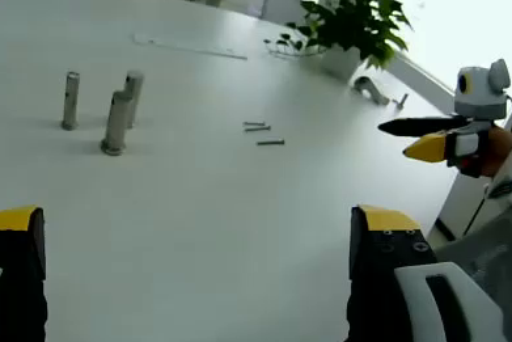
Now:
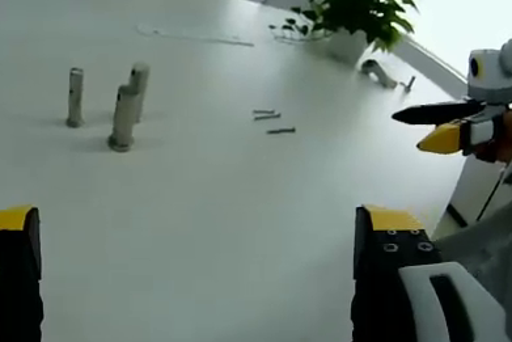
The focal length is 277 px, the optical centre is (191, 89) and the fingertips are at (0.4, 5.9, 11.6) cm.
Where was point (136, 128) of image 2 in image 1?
[128, 133]
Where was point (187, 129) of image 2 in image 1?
[179, 136]
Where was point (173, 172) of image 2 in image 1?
[164, 177]
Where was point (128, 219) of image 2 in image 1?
[120, 220]
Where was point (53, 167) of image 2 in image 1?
[47, 167]
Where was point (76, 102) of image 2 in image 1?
[71, 106]
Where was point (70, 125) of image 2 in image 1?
[64, 127]
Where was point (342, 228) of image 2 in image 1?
[332, 236]
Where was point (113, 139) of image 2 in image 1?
[105, 143]
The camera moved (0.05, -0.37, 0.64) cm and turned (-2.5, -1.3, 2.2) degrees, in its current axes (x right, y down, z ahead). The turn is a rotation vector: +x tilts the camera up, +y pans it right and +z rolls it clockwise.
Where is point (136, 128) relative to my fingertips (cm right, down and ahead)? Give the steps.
Same point in image 1: (128, 133)
Lens distortion: small
With the camera's turn undone = (128, 133) rotated by (2.5, 1.3, -2.2) degrees = (136, 123)
Parallax in y = 123 - 128 = -5 px, too small to triangulate
Depth by eye ≈ 29.9 cm
Right of the camera ≈ -6.1 cm
Down from the camera ≈ 4.3 cm
Offset = (right, down, depth) - fingertips = (-6.1, 4.3, 29.9) - (0.4, 5.9, 11.6) = (-6.5, -1.6, 18.3) cm
Between the fingers? no
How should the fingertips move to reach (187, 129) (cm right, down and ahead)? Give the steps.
Same point in image 1: (179, 136)
Lens distortion: small
With the camera's turn undone = (179, 136) rotated by (2.5, 1.3, -2.2) degrees = (187, 124)
Parallax in y = 124 - 129 = -5 px, too small to triangulate
Depth by eye ≈ 32.2 cm
Right of the camera = (x - centre x) · depth / focal length = (187 - 191) · 32.2 / 277 = -0.5 cm
Down from the camera = (y - centre y) · depth / focal length = (129 - 89) · 32.2 / 277 = 4.6 cm
Offset = (right, down, depth) - fingertips = (-0.5, 4.6, 32.2) - (0.4, 5.9, 11.6) = (-0.9, -1.3, 20.6) cm
Between the fingers? no
